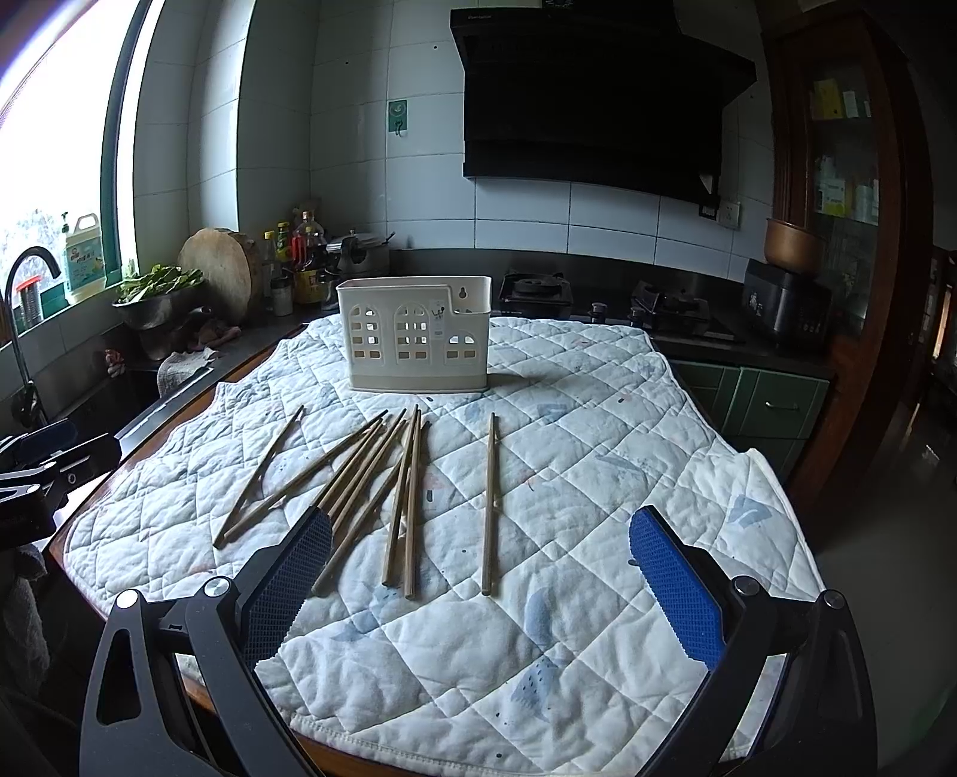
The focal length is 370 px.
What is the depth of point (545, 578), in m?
0.240
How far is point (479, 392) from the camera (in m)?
0.485
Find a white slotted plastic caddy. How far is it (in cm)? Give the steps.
Pixel: (413, 333)
Edges: (343, 334), (487, 334)
Span in the image = 487 - 343 = 144 px
True span ≈ 18.5 cm
Distance from the camera = focal length × true span / span in the image = 370 × 18.5 / 144 = 47.5 cm
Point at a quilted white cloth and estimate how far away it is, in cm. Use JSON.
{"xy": [566, 673], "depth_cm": 17.4}
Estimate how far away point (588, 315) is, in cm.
92.4
